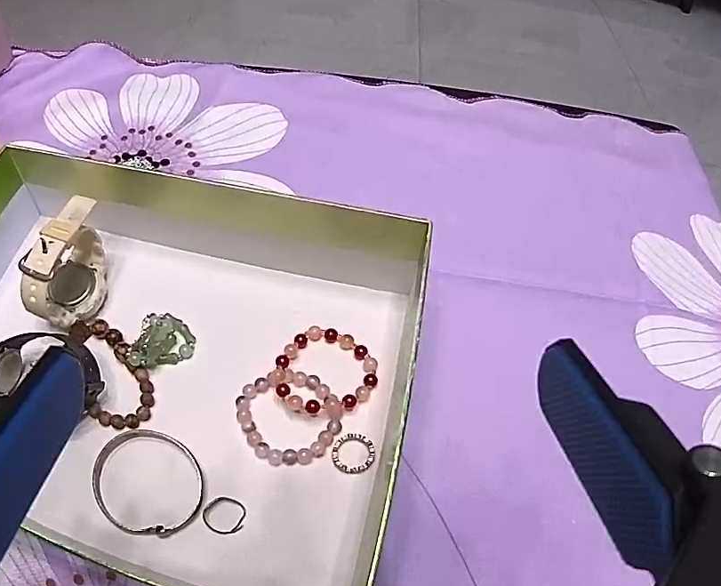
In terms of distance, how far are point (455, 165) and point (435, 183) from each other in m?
0.028

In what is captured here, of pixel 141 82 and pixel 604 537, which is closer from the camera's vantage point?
pixel 604 537

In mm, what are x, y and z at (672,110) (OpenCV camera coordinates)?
(860, -449, 1252)

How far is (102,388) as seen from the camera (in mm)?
283

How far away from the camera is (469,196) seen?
0.398m

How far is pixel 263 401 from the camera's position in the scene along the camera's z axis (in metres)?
0.301

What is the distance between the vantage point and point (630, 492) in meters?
0.079

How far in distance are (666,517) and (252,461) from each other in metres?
0.243

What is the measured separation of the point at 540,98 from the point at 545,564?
3.839 feet

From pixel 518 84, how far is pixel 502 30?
24.1 cm

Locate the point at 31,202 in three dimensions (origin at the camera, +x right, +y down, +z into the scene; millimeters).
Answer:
(-232, -56, 333)

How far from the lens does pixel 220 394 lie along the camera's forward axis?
0.984ft

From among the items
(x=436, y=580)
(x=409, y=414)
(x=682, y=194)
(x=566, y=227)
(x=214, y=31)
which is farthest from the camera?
(x=214, y=31)

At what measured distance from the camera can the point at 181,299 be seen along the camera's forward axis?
1.077ft

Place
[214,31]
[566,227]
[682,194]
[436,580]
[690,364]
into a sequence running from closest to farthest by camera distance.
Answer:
[436,580], [690,364], [566,227], [682,194], [214,31]

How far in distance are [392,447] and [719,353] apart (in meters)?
0.261

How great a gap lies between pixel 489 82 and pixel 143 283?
3.639 feet

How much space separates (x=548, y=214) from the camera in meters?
0.393

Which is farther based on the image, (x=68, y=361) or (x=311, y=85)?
(x=311, y=85)

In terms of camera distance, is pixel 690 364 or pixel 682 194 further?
pixel 682 194

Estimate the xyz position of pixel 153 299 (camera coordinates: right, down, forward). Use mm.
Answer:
(-129, 7, 327)

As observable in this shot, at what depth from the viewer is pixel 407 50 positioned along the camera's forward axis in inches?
49.54

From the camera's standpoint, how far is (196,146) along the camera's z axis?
40.4 cm
